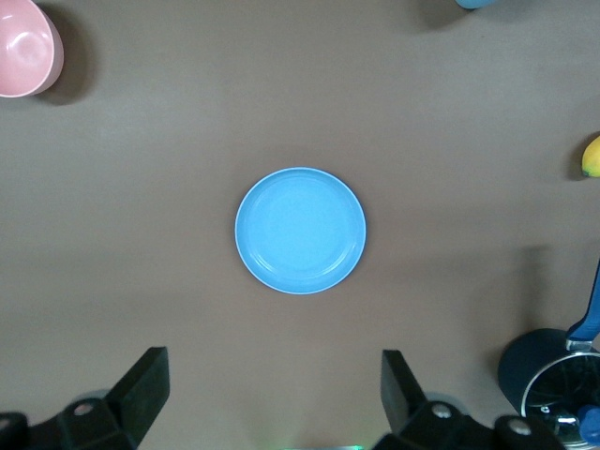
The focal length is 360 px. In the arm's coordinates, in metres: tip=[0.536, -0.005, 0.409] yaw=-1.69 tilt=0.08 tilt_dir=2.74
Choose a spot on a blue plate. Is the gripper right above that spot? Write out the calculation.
Blue plate: at (301, 227)
Where the gripper would land: (298, 214)
Offset right in the picture ≈ 0.004 m
Offset up in the picture ≈ -0.022 m
Picture right, in the arm's axes = (cos(yaw), sin(yaw)) = (cos(-1.69), sin(-1.69)) = (-0.119, -0.993)
Picture up, in the arm's axes = (-sin(yaw), cos(yaw)) = (0.993, -0.119)
Move = offset right * picture right + offset up * picture up = 0.004 * (-0.119, -0.993) + (-0.022) * (0.993, -0.119) = (-0.022, -0.001) m
Target = tip + move = (0.536, -0.005) + (-0.022, -0.001) = (0.514, -0.006) m
Distance to move = sqrt((-0.022)^2 + (-0.001)^2) = 0.022 m
Lined up (within 0.02 m)? 0.022 >= 0.02, so no
